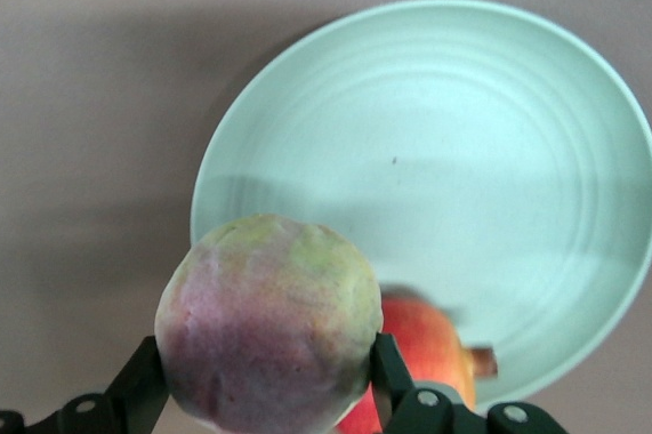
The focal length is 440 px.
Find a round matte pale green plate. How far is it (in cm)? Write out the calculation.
Pixel: (524, 142)
Endpoints: (265, 68), (639, 289)
Apparent span = √((639 − 265)² + (289 − 68)²) = 434 px
Physical span ≈ 20.5 cm
Distance = focal length × physical span ÷ apparent span = 440 × 20.5 ÷ 434 = 20.8 cm
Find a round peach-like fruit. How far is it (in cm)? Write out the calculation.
Pixel: (270, 330)
Endpoints: (201, 422), (341, 237)
Apparent span = √((341 − 201)² + (422 − 237)²) = 232 px
Physical span ≈ 7.0 cm
Distance = focal length × physical span ÷ apparent span = 440 × 7.0 ÷ 232 = 13.3 cm
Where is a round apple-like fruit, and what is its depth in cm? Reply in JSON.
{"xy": [424, 346], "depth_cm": 20.4}
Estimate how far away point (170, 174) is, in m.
0.233
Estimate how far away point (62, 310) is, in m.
0.266
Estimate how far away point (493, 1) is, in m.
0.199
